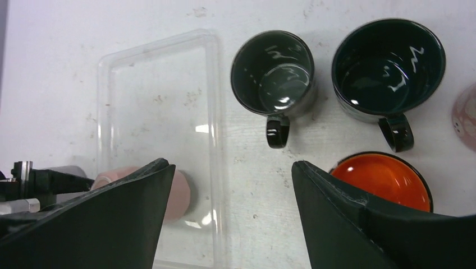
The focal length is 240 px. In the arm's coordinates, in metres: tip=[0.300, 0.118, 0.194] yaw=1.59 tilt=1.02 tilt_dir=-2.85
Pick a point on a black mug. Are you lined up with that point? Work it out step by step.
Black mug: pixel (273, 77)
Going straight down, the gripper lands at: (291, 159)
Gap right in the picture ~ -0.020 m
Gap up in the picture ~ 0.112 m
Picture right, in the arm's axes = (cos(yaw), sin(yaw)) = (cos(1.59), sin(1.59)) = (-0.019, 1.000)
Picture up, in the arm's axes = (-sin(yaw), cos(yaw)) = (-1.000, -0.019)
Move = gap right * picture right + gap up * picture up = -0.020 * (-0.019, 1.000) + 0.112 * (-1.000, -0.019) = (-0.112, -0.022) m
New position = tip + move = (0.300, 0.118) + (-0.112, -0.022) = (0.188, 0.096) m
Distance to move = sqrt((-0.112)**2 + (-0.022)**2) = 0.114 m
Lined up (within 0.02 m)? 0.114 >= 0.02, so no
